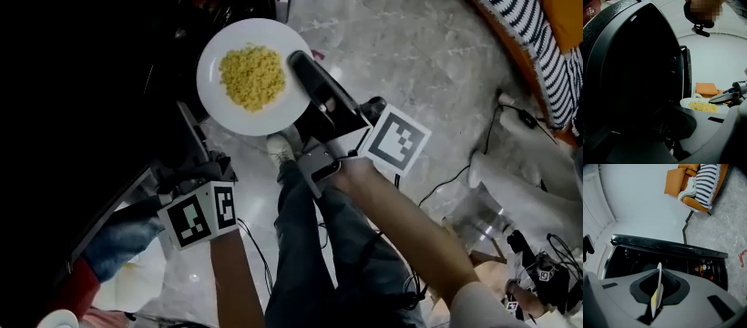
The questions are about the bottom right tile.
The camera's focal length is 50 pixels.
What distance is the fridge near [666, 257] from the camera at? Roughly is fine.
~290 mm
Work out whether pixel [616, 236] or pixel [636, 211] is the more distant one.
pixel [636, 211]
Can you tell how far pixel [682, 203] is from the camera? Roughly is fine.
~523 mm
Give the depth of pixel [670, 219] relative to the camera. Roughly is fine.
~1342 mm
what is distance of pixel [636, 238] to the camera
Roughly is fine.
~226 mm
